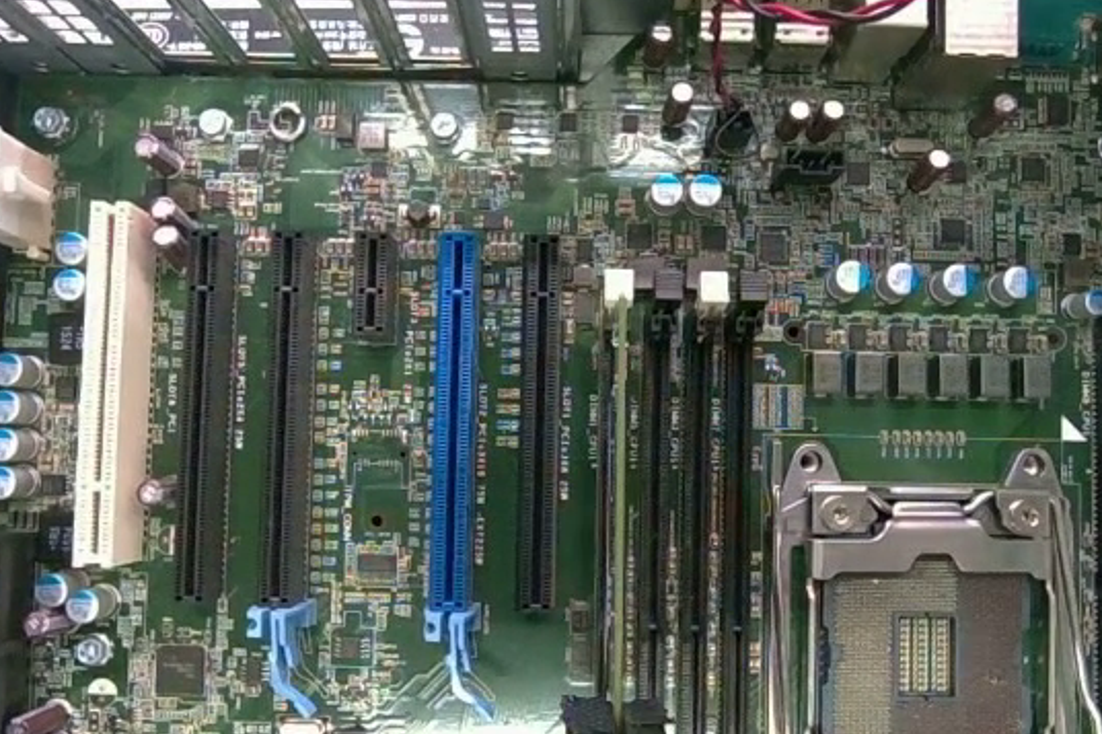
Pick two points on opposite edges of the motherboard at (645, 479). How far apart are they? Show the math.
True size ≈ 26.9 cm
Opposite edges: (6, 492), (1096, 471)
Apparent size = √((1096 − 6)² + (492 − 471)²) = 1090 px
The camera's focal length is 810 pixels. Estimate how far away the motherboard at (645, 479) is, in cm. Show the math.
Distance from the camera = focal length × true size / apparent size = 810 × 26.9 / 1090 = 20.0 cm
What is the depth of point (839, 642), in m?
0.20
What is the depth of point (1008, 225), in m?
0.21
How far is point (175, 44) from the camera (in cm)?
19.4
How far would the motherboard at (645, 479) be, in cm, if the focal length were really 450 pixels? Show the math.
Distance from the camera = focal length × true size / apparent size = 450 × 26.9 / 1090 = 11.1 cm
